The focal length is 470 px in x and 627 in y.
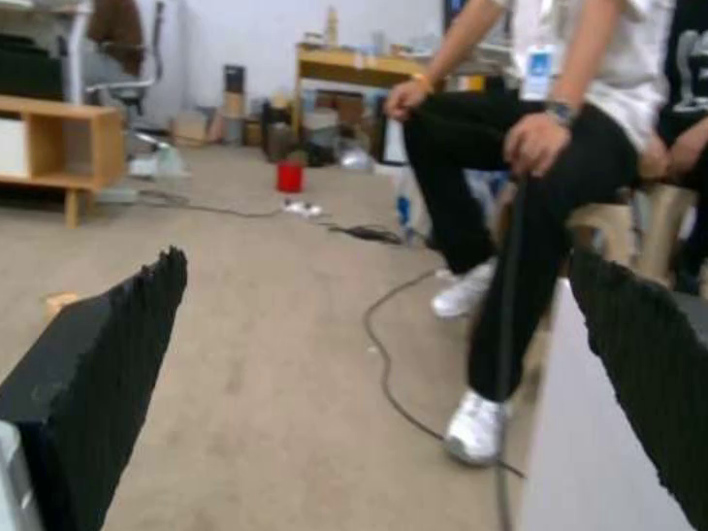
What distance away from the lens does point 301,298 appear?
167.6cm

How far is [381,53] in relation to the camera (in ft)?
13.142

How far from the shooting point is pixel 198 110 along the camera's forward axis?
168.33 inches

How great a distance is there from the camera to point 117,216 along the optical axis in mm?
2206

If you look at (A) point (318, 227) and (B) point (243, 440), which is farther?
(A) point (318, 227)

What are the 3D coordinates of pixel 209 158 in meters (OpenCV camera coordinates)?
(-1.125, -0.630, 3.631)

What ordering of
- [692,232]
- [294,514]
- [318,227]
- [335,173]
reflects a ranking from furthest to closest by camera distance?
[335,173] → [318,227] → [692,232] → [294,514]

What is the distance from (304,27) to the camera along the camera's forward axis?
434.0 centimetres

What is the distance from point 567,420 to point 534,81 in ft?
2.665

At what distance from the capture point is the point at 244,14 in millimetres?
4292

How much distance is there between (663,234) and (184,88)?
3.944 meters

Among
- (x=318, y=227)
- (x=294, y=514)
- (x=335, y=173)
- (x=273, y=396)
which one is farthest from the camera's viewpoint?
(x=335, y=173)

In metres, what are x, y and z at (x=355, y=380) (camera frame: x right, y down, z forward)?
(0.003, 0.230, 1.273)

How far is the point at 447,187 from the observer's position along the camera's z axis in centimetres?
132.0

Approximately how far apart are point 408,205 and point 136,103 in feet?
7.132

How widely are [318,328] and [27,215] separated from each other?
1.510 m

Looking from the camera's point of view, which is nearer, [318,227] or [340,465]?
[340,465]

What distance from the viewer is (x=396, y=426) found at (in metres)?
1.125

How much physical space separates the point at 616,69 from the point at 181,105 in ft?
12.997

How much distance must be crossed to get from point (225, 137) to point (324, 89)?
0.971 meters

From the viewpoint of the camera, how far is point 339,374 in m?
1.292

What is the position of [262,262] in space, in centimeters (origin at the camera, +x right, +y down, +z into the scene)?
(-37.8, -1.2, 192.6)

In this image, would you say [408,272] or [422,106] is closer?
[422,106]
